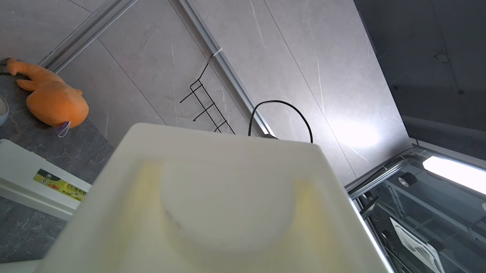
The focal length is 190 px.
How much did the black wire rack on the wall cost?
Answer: The photo doesn't show what the rack cost, so I can't tell.
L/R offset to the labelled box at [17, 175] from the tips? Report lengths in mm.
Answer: 370 to the left
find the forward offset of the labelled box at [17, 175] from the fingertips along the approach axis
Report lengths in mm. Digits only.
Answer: 210
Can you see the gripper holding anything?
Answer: No, nothing visible
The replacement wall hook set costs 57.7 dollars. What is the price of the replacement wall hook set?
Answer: 57.7 dollars
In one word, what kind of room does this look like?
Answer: Kitchen
